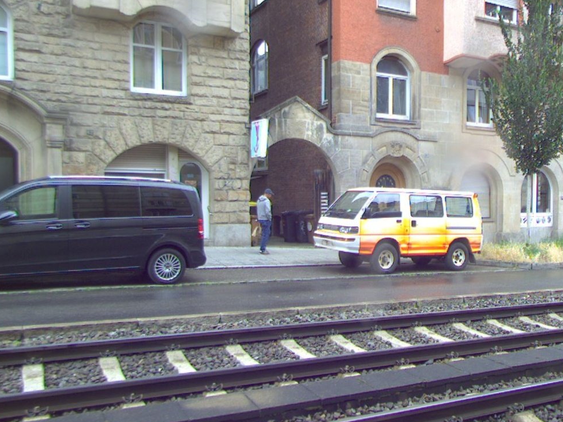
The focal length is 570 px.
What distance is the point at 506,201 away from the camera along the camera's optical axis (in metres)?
20.7

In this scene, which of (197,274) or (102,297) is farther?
(197,274)

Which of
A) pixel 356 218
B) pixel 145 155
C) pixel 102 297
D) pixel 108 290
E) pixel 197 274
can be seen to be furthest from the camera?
pixel 145 155

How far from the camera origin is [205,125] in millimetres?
15997

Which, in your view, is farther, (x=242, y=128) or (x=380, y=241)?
(x=242, y=128)

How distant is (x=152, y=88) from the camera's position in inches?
620

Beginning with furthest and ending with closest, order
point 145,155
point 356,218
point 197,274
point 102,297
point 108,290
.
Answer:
point 145,155
point 356,218
point 197,274
point 102,297
point 108,290

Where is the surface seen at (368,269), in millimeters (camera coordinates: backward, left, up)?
(-12858, -2021, -1292)

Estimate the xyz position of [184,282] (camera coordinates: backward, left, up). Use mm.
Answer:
(-10597, 1717, -1244)

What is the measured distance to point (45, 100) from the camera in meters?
14.5

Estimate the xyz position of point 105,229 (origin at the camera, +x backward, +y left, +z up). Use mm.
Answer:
(-10447, 3029, -318)

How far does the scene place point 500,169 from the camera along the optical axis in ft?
67.1

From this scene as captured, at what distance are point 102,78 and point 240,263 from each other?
18.9 ft

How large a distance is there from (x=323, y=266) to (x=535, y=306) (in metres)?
5.56

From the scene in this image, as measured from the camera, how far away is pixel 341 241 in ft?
41.2

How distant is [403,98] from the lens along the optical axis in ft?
62.3

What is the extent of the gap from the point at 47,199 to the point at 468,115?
59.0 ft

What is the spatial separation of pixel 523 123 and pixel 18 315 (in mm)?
13312

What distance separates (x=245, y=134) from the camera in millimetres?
16506

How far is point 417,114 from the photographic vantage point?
62.0 feet

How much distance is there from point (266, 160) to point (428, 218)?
35.0 feet

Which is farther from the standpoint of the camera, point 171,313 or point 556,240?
point 556,240

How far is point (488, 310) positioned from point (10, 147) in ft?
39.2
